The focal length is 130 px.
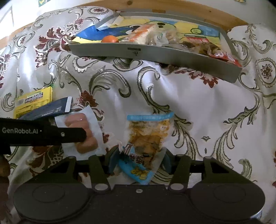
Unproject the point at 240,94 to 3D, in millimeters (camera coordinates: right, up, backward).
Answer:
(148, 35, -144)

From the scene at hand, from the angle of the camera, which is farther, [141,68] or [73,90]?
[73,90]

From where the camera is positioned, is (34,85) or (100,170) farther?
(34,85)

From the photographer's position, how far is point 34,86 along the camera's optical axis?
0.714 ft

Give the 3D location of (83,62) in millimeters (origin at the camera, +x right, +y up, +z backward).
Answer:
(-86, 87, -172)

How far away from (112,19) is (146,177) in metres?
0.44

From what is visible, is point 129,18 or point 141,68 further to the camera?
point 129,18

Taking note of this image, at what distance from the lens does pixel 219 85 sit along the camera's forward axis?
14.8cm

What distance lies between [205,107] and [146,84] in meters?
0.09

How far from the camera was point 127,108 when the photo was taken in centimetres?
18.7

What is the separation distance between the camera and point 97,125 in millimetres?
182

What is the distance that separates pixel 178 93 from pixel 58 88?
0.22 m

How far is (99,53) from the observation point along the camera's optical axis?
21.8cm

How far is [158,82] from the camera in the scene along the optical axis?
0.16m

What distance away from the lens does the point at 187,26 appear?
0.29 metres

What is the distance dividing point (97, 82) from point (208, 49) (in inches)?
7.05

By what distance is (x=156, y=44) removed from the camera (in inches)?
8.00
